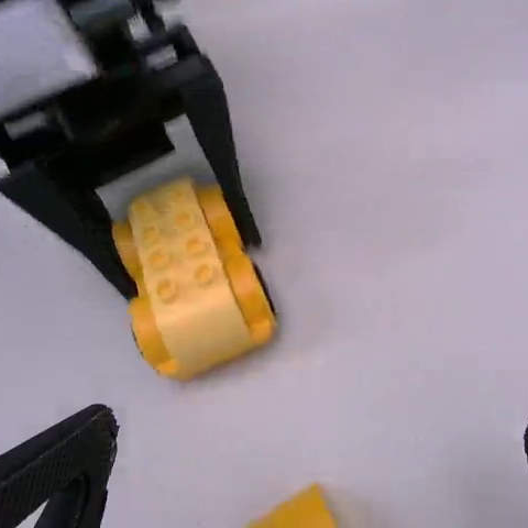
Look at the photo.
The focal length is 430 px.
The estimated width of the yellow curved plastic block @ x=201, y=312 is two inches.
